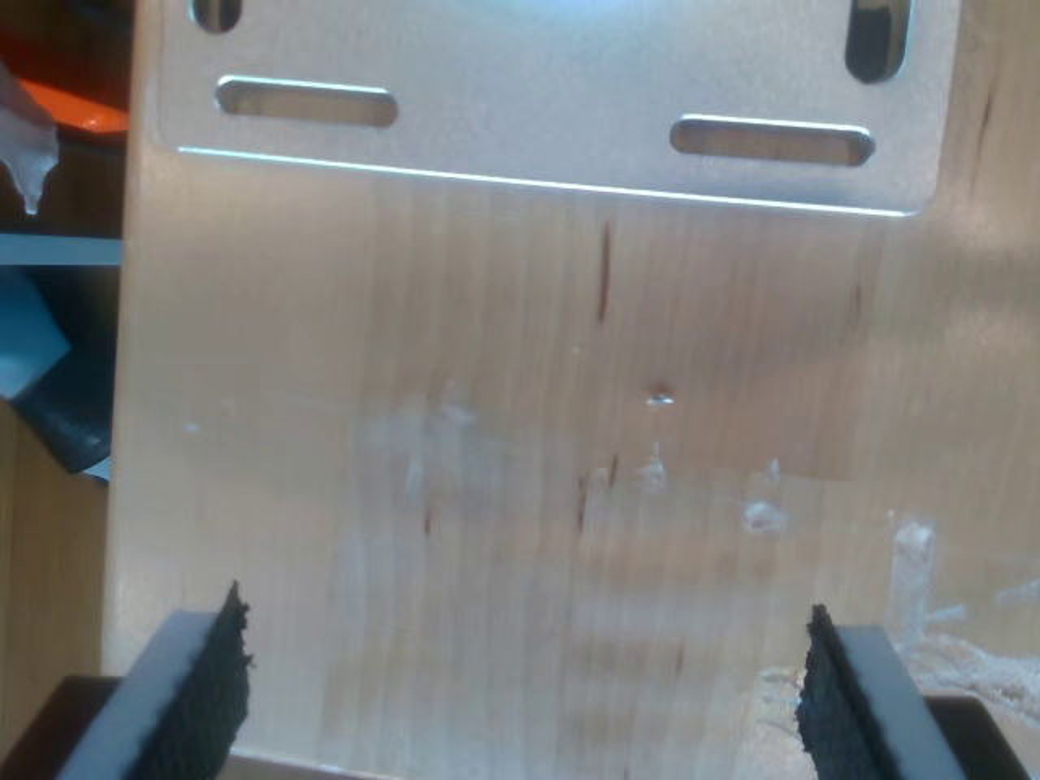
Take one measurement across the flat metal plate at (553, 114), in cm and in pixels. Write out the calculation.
Physical size ≈ 12.5 cm
Edge pixels: (156, 108), (946, 108)
Apparent size = 946 - 156 = 790 px
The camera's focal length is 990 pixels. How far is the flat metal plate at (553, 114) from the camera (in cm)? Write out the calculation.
Distance from the camera = focal length * physical size / apparent size = 990 * 12.5 / 790 = 15.7 cm
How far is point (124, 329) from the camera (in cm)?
17.4
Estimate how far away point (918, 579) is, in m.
0.16
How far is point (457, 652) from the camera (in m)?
0.17
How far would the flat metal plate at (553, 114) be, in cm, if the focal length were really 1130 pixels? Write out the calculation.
Distance from the camera = focal length * physical size / apparent size = 1130 * 12.5 / 790 = 17.9 cm
